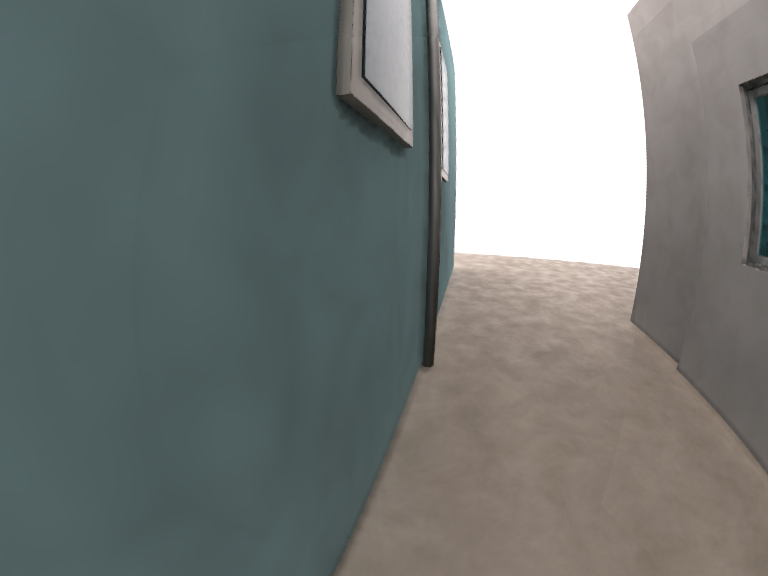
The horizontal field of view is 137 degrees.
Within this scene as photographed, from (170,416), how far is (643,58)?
483.3 cm

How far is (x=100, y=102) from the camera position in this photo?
18.1cm

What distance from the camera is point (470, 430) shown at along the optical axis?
66.24 inches

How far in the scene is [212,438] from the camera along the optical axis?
0.377m

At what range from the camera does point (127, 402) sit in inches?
9.77

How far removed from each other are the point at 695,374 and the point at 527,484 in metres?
1.984

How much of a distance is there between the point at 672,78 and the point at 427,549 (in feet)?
14.082

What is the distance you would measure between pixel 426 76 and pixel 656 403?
2920 millimetres

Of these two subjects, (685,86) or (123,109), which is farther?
(685,86)

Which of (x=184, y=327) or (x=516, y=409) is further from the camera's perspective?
(x=516, y=409)

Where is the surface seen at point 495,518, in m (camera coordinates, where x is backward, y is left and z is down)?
(-1.068, -0.477, 0.987)

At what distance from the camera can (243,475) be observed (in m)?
0.439

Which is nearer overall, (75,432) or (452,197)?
(75,432)

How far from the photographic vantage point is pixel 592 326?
10.290 feet

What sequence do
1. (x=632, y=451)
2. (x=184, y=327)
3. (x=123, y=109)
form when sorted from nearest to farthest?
1. (x=123, y=109)
2. (x=184, y=327)
3. (x=632, y=451)

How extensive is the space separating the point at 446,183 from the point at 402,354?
270.3 cm

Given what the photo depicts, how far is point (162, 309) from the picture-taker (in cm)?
30.2

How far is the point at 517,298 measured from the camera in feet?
13.900

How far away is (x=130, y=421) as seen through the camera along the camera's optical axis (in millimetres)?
249

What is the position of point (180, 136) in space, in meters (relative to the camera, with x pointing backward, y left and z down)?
(-0.293, 0.238, -0.177)

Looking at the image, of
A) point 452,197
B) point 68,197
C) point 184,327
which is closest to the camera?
point 68,197

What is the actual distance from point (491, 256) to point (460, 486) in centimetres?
714.8

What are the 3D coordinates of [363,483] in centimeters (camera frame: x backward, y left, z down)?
(-114.4, 8.4, 80.0)
